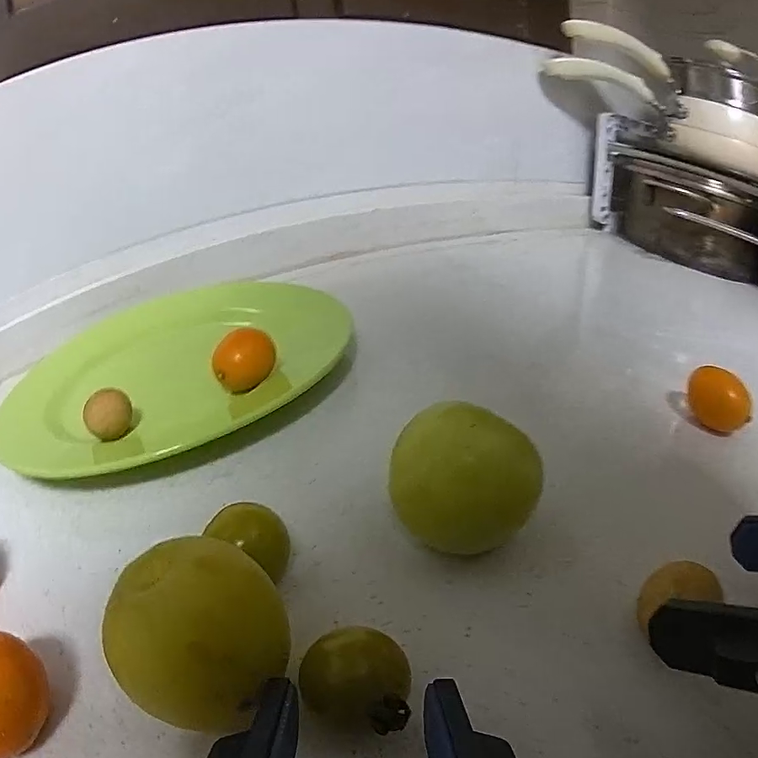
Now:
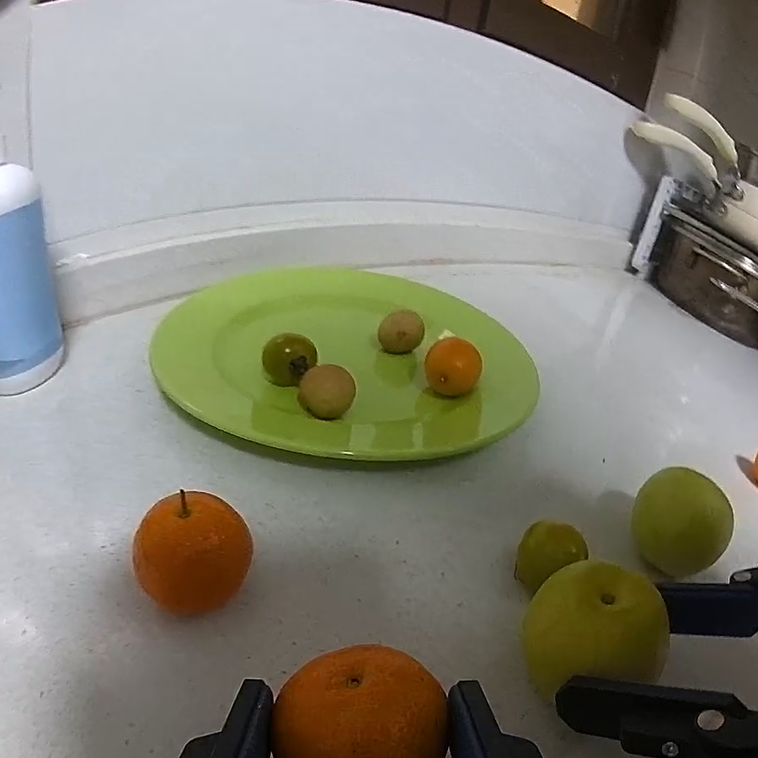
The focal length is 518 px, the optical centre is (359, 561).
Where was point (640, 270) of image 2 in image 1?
[605, 224]
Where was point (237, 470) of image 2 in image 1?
[33, 501]
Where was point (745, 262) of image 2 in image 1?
[710, 184]
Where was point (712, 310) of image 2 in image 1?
[685, 247]
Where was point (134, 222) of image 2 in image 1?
[21, 292]
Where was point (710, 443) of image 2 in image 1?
[629, 382]
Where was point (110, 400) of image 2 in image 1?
out of view
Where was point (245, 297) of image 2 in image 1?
[106, 338]
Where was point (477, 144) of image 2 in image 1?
[354, 127]
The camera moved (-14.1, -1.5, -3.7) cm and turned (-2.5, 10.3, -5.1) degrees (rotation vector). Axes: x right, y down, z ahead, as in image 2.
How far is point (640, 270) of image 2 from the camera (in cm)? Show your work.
Same point in image 1: (605, 224)
Lens distortion: too large to triangulate
Depth ≈ 57.6 cm
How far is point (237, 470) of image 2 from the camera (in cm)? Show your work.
Same point in image 1: (33, 501)
Lens distortion: too large to triangulate
Depth ≈ 22.2 cm
